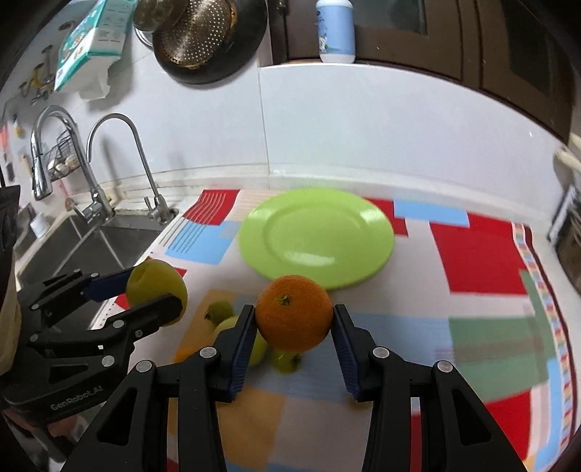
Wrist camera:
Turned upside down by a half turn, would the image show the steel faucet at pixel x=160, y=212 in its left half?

no

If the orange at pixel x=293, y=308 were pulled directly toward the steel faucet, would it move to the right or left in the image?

left

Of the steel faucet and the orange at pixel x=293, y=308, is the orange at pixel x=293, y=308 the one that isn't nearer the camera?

no

